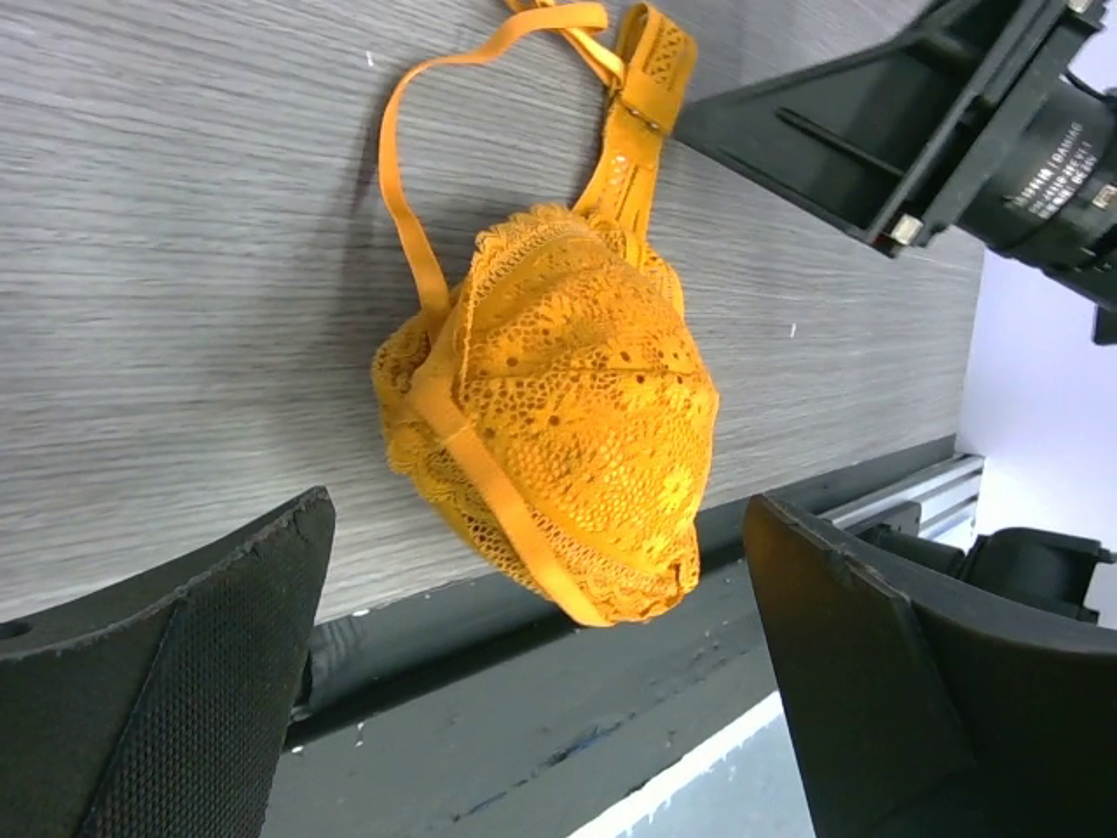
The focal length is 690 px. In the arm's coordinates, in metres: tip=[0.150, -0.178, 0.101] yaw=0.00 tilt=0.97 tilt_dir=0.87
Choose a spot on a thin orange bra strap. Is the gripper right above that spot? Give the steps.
Thin orange bra strap: at (428, 280)
Spot straight below the gripper: (464, 480)
Offset right in the image ≈ 0.013 m (measured in the arm's xy plane; from this camera angle, the point appears left of the landing spot)
Offset up in the image ≈ 0.049 m
Image right, in the arm's axes = (cos(yaw), sin(yaw)) = (cos(0.00), sin(0.00)) = (1.000, 0.000)
Image up, in the arm's axes = (-sin(yaw), cos(yaw)) = (0.000, 1.000)
Move = offset right × image right + offset up × image up = 0.013 × (1.000, 0.000) + 0.049 × (0.000, 1.000) = (0.013, 0.049) m
New position = tip + move = (0.150, -0.178) + (0.013, 0.049) = (0.163, -0.129) m
Distance to move = √(0.013² + 0.049²) = 0.051 m
Lined up (within 0.02 m)? 0.051 ≥ 0.02, so no
